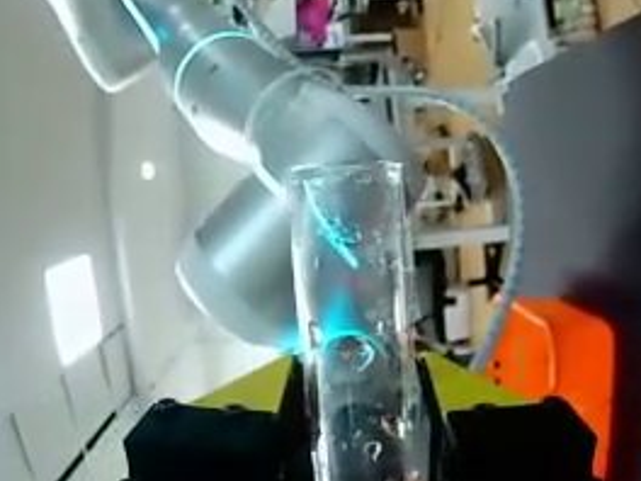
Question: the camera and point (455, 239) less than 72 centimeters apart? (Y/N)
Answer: N

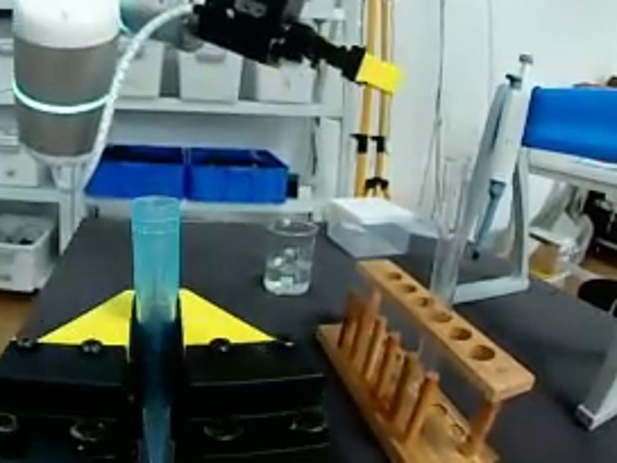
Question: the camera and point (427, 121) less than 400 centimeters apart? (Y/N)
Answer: Y

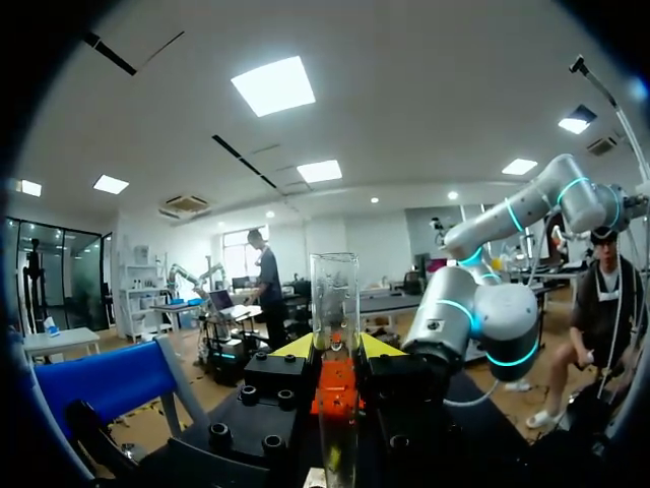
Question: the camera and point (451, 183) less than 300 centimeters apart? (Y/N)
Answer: N

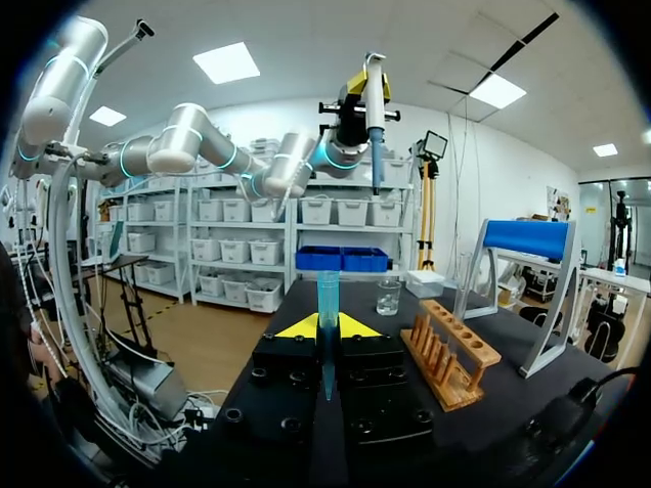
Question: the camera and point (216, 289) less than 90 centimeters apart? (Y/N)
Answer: N

